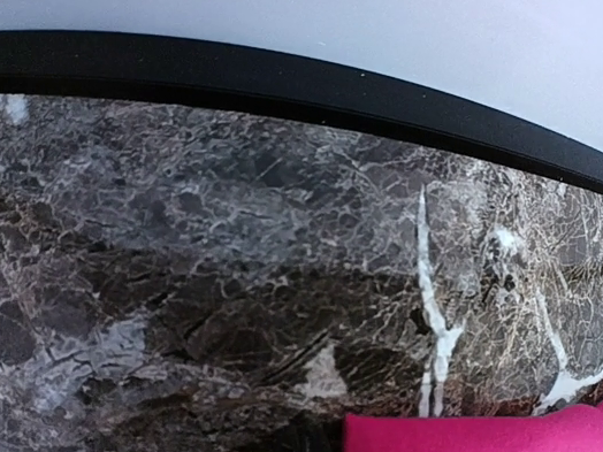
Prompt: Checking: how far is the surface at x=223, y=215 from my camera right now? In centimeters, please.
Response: 10.1 centimeters, roughly.

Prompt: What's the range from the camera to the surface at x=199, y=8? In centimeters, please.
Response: The depth is 11.1 centimeters.

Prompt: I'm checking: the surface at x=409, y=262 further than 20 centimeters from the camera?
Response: No.

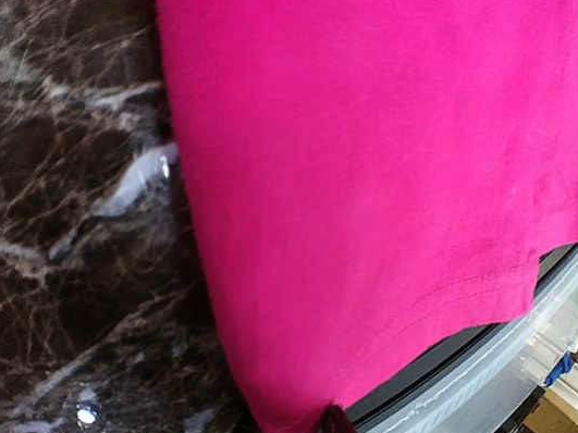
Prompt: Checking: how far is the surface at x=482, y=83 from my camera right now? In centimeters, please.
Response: 7.9 centimeters, roughly.

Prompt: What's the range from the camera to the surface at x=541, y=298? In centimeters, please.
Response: The depth is 21.2 centimeters.

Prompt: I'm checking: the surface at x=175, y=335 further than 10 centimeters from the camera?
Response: No.

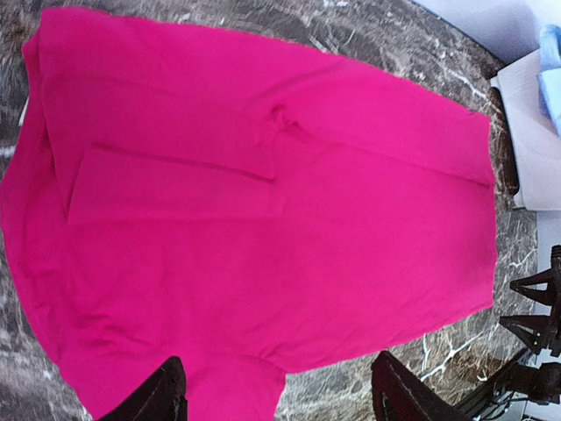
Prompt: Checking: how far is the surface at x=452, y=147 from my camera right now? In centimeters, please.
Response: 38.2 centimeters, roughly.

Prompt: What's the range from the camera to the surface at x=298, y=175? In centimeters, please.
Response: The depth is 28.0 centimeters.

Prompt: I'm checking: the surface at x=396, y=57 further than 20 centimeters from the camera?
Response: Yes.

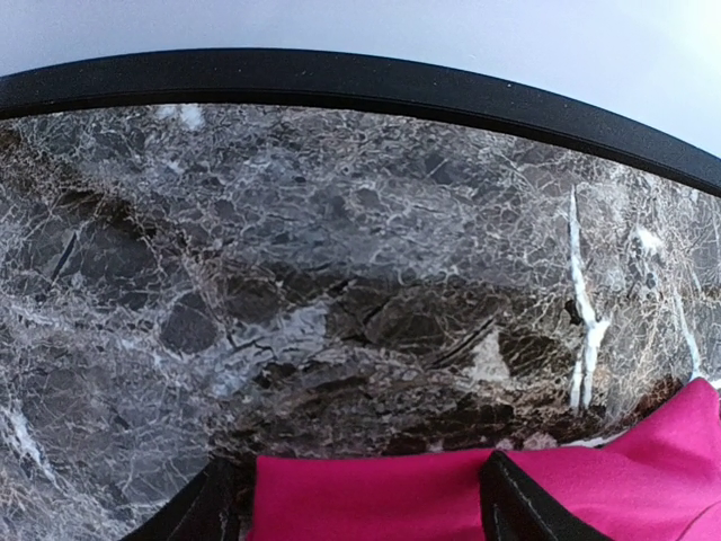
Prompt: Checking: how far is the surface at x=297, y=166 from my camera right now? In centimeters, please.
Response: 10.6 centimeters, roughly.

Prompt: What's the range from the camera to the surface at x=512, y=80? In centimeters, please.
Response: The depth is 13.0 centimeters.

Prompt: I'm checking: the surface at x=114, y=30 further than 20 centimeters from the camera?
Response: No.

